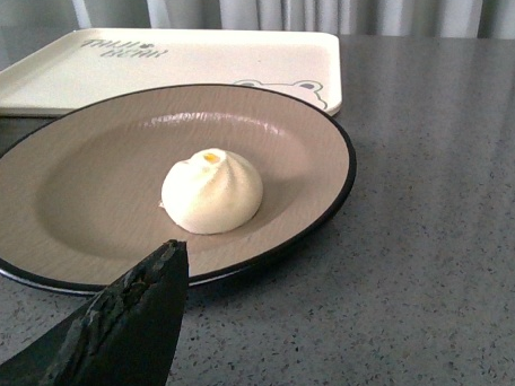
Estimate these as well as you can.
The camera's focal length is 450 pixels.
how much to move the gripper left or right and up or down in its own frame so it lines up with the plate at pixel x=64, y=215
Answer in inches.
left: 6 in / down: 4 in
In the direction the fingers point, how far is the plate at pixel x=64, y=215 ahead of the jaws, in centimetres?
about 13 cm
